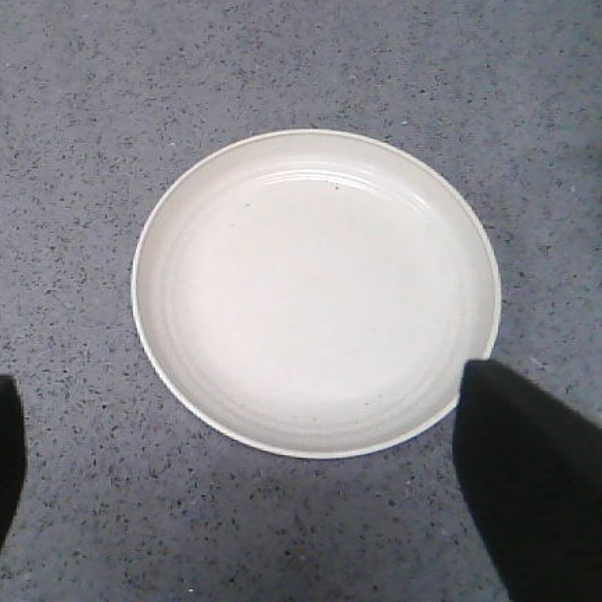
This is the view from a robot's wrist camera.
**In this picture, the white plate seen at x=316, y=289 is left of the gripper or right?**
right

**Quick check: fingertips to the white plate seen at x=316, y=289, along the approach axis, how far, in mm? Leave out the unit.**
250

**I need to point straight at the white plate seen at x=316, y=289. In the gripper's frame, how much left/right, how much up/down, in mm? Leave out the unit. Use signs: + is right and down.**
(51, 97)

